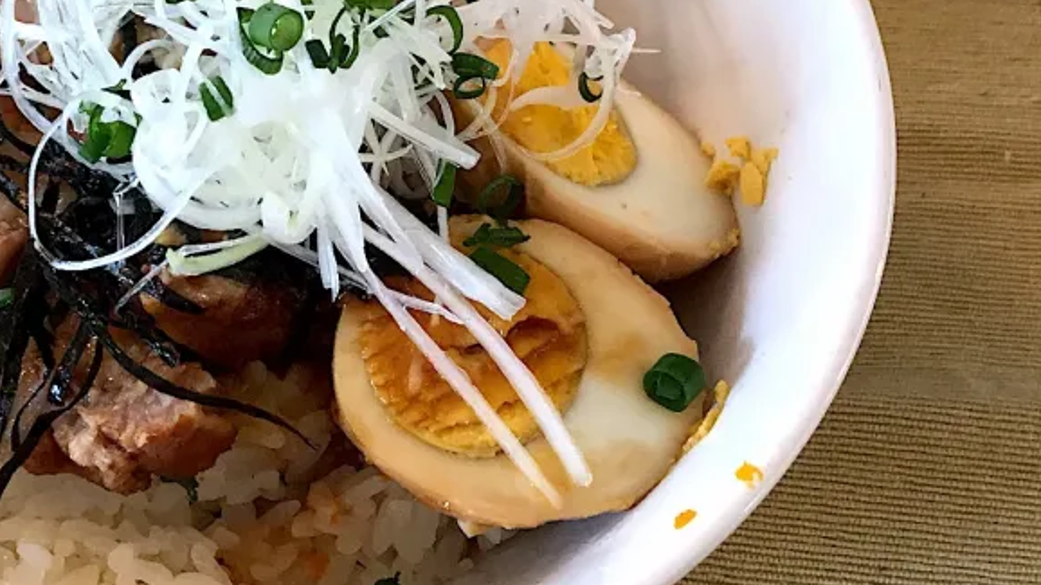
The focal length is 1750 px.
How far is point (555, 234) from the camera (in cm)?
24.5
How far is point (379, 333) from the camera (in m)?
0.239
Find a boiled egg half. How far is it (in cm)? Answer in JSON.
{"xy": [564, 355], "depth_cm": 23.5}
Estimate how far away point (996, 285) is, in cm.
28.6
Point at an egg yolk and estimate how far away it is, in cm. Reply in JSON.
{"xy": [434, 395], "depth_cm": 23.3}
